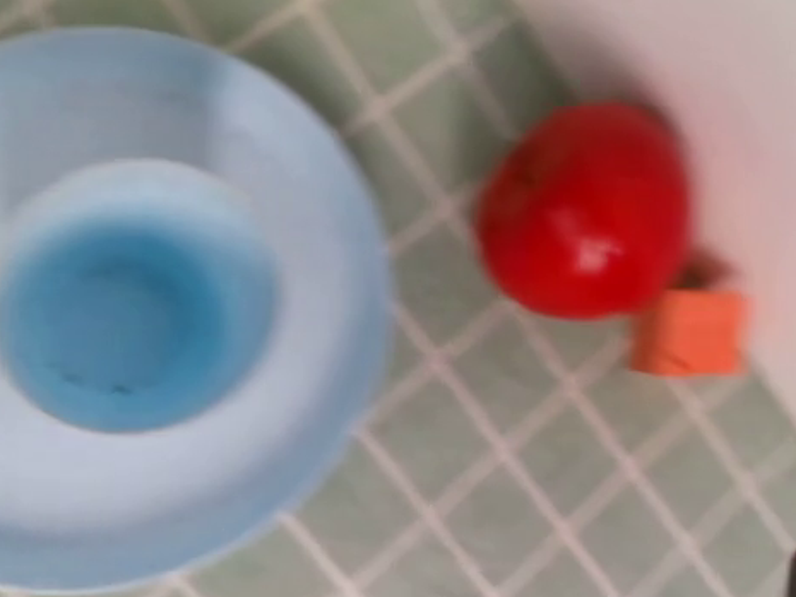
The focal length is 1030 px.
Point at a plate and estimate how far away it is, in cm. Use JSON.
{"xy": [329, 255], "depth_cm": 40.4}
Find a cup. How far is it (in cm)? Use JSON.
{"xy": [129, 295], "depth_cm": 37.4}
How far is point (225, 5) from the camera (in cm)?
40.1
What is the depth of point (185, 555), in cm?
38.1
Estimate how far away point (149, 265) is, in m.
0.376
